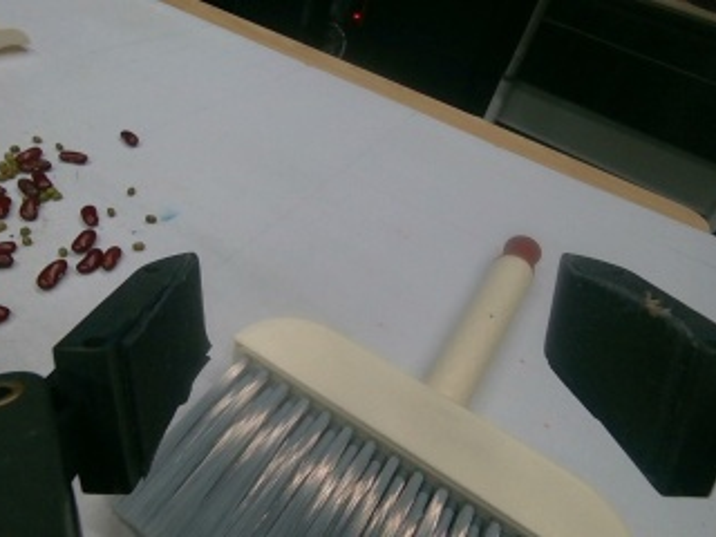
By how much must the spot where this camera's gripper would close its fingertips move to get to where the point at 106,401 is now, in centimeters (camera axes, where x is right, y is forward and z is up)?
(-3.7, -5.0, -1.1)

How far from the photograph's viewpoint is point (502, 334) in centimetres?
25.8

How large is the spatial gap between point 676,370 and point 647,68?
5.495 ft

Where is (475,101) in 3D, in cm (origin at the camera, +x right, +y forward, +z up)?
(41.9, 175.8, 59.8)

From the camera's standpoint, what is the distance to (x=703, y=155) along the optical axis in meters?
1.483

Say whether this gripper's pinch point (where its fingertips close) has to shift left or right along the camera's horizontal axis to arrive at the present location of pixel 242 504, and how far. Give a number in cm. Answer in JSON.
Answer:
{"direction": "left", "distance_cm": 4.1}

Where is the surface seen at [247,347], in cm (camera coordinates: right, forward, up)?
(-4.4, 19.2, -3.2)

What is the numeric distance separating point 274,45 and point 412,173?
10.67 inches

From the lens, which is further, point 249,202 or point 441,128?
point 441,128

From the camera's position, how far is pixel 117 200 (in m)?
0.263

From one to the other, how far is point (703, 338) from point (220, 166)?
290 mm

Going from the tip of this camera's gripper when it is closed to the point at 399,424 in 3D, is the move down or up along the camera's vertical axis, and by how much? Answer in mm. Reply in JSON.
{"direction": "down", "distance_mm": 52}

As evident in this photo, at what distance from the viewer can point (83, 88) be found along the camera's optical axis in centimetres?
34.5

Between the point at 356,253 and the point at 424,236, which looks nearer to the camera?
the point at 356,253

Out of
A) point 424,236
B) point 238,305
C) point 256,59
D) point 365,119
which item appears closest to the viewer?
point 238,305

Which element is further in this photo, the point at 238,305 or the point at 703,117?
the point at 703,117

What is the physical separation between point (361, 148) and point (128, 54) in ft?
0.717

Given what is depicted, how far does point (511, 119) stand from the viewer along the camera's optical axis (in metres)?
1.670

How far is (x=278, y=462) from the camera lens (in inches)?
6.58

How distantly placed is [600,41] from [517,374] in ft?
5.008

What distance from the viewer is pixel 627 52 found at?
142.6 cm

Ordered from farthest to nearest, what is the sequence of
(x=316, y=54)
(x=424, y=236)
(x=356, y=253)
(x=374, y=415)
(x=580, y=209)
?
(x=316, y=54) → (x=580, y=209) → (x=424, y=236) → (x=356, y=253) → (x=374, y=415)

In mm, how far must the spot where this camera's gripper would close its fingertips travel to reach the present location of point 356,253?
169

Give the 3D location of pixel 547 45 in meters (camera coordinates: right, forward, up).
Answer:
(0.577, 1.508, 0.683)

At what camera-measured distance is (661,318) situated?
0.073 m

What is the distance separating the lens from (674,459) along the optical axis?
0.071 m

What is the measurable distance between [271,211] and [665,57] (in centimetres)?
153.0
